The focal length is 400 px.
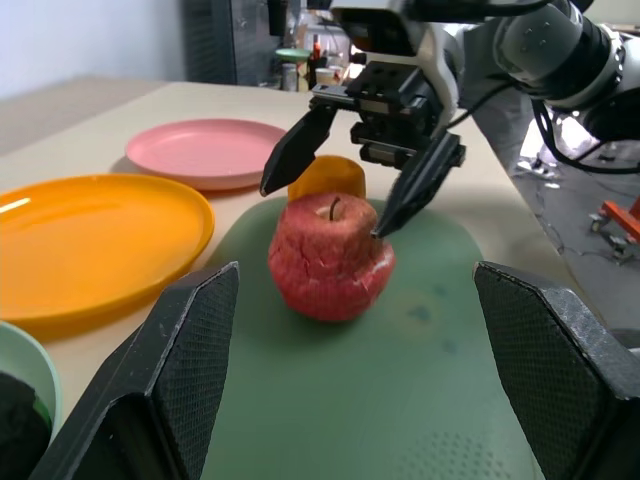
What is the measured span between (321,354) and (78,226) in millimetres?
250

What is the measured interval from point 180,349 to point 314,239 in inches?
5.97

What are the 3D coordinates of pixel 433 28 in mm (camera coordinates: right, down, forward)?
(60, -113, 208)

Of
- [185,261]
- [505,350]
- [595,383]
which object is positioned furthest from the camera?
[185,261]

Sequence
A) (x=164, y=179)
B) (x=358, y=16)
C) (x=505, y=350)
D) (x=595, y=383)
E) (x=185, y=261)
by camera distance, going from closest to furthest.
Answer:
(x=595, y=383)
(x=505, y=350)
(x=358, y=16)
(x=185, y=261)
(x=164, y=179)

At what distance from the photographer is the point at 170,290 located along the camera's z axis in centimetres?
7.7

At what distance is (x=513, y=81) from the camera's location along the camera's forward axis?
0.321m

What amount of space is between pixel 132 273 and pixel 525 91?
13.63 inches

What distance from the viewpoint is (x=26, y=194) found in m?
0.345

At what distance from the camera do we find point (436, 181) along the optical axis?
218 mm

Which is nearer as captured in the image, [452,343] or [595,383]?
[595,383]

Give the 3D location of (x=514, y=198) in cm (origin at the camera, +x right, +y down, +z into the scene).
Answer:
(21.0, -4.6, 42.2)

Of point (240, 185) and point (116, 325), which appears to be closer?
point (116, 325)

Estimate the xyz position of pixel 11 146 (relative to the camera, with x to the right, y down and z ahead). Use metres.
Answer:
(-0.402, -0.124, 0.507)

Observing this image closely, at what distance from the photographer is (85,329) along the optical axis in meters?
0.246

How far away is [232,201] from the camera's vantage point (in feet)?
1.281

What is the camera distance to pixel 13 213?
1.098 feet

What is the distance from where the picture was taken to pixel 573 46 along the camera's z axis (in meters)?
0.278

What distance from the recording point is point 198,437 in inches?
2.79

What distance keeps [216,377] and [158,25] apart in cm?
117.1

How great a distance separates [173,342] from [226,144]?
1.574 feet

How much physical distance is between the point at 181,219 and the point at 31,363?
0.181 m

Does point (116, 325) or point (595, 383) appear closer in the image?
point (595, 383)
